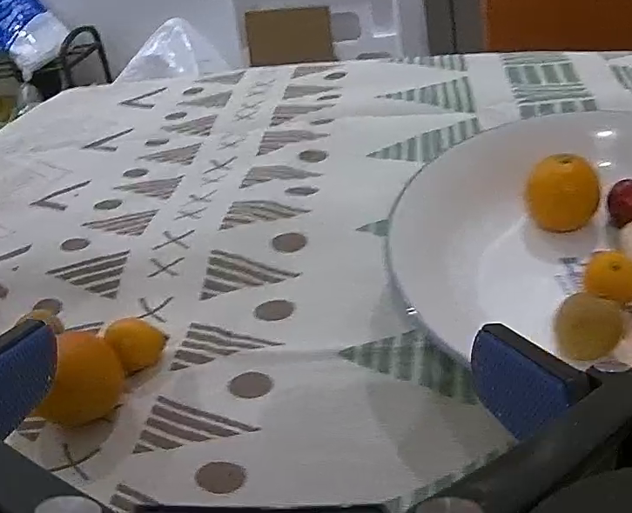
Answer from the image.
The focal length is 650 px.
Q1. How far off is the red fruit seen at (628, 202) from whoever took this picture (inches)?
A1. approximately 11.2 inches

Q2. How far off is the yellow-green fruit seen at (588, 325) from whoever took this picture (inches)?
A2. approximately 9.0 inches

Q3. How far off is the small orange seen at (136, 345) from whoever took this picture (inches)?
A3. approximately 10.7 inches

